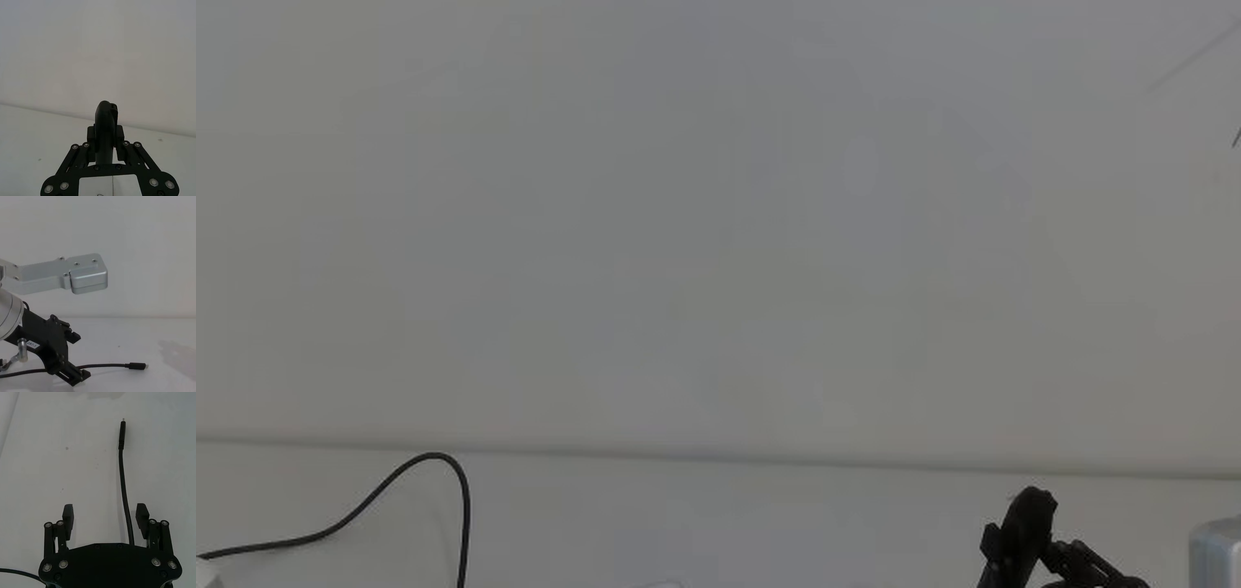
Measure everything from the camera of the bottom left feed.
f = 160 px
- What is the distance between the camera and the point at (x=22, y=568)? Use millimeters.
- 211 mm
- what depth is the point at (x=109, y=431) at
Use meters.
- 0.220 m
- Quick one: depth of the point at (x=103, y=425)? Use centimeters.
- 22.5 cm
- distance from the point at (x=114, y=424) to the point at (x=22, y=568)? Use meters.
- 0.230 m
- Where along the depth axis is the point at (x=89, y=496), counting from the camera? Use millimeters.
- 206 mm
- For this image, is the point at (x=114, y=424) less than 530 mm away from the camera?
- yep
